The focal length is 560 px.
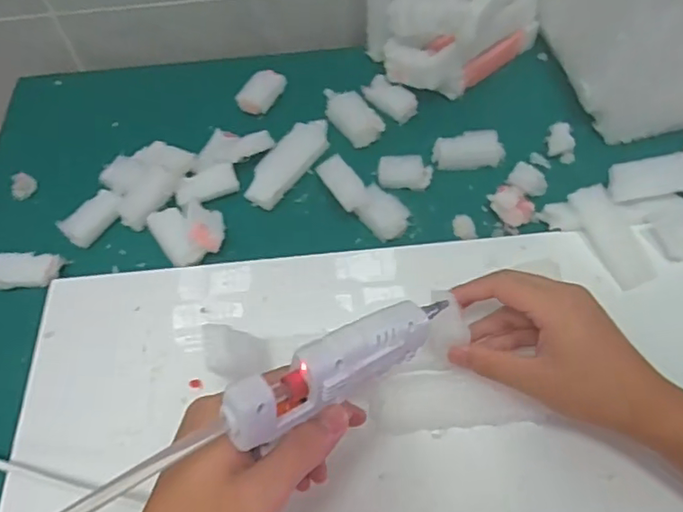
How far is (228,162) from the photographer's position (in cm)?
51.9

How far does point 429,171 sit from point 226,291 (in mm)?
212

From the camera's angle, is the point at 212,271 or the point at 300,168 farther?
the point at 300,168

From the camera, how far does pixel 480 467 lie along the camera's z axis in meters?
0.382

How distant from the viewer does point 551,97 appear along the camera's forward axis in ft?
1.792

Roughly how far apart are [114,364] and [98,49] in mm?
386

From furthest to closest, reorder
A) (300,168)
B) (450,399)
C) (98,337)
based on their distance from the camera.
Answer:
(300,168) → (98,337) → (450,399)

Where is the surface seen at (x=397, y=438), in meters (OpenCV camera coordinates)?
(0.038, 0.124, 0.383)

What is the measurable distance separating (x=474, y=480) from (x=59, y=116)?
51.3cm

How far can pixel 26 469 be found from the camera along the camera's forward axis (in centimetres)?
39.3

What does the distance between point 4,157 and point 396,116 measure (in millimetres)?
383

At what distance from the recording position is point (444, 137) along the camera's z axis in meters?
0.541

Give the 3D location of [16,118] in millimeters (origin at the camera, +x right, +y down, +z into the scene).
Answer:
(-329, -140, 580)

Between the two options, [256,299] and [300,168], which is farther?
[300,168]

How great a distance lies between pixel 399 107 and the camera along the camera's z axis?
1.818 ft

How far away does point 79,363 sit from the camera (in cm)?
42.8

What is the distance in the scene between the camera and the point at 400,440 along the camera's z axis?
0.383 meters

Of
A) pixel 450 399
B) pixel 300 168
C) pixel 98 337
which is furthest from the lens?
pixel 300 168

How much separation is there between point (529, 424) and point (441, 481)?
71 millimetres

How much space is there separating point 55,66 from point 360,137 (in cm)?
38.1

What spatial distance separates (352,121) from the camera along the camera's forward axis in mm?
537

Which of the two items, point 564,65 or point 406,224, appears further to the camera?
point 564,65

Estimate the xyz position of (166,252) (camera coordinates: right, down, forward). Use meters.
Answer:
(-0.147, -0.003, 0.480)
